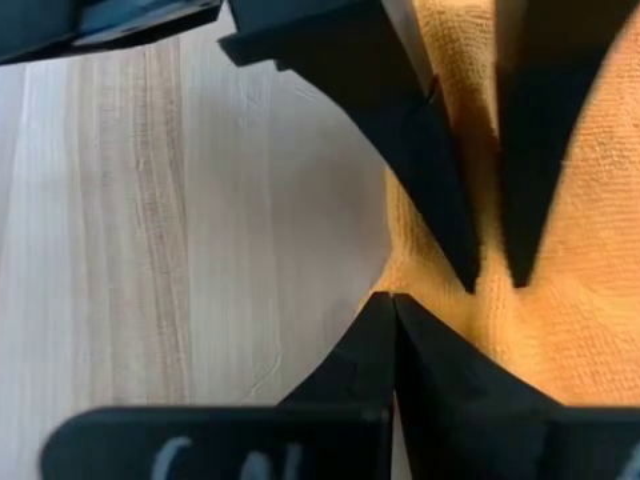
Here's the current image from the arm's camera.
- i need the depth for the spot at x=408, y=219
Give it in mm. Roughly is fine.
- about 113 mm
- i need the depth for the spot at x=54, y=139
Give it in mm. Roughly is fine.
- about 119 mm
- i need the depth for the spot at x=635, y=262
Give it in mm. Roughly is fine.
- about 110 mm
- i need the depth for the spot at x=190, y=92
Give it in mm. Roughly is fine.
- about 125 mm
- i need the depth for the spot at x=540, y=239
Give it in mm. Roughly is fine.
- about 102 mm
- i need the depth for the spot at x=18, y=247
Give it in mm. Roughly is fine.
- about 110 mm
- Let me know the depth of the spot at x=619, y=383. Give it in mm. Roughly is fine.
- about 97 mm
